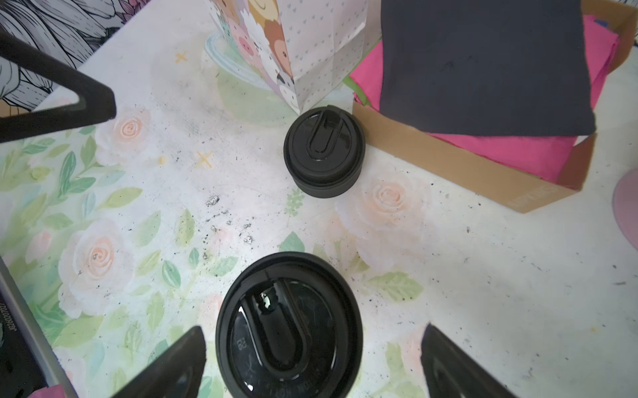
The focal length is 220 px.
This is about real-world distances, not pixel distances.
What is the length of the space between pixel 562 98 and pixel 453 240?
0.159m

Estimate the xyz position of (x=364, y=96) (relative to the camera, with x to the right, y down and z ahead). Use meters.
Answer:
(0.052, -0.107, 0.228)

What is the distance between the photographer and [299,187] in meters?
0.267

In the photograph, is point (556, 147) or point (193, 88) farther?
point (193, 88)

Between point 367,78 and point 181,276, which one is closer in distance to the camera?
point 367,78

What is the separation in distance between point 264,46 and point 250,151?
4.40 inches

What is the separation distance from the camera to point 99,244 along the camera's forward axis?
0.286 metres

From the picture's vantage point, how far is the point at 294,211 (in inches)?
10.43

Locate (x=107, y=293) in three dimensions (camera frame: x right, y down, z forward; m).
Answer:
(-0.248, 0.096, 0.268)

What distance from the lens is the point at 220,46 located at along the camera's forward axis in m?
0.347

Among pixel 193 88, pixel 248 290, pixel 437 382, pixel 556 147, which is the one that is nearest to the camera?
pixel 437 382

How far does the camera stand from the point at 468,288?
22.3 centimetres

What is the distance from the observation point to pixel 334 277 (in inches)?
5.66

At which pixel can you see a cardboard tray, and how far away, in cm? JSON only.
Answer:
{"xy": [465, 165], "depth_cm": 21.7}

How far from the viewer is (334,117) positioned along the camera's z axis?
0.745 feet

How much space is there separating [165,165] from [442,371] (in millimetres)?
351

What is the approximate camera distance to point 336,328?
0.133 meters

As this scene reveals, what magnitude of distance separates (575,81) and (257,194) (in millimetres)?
339
